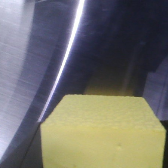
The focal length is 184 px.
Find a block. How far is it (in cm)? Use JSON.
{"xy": [102, 138], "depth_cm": 6.8}
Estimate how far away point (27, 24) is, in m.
0.156
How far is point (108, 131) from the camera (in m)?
0.068
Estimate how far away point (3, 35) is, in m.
0.159
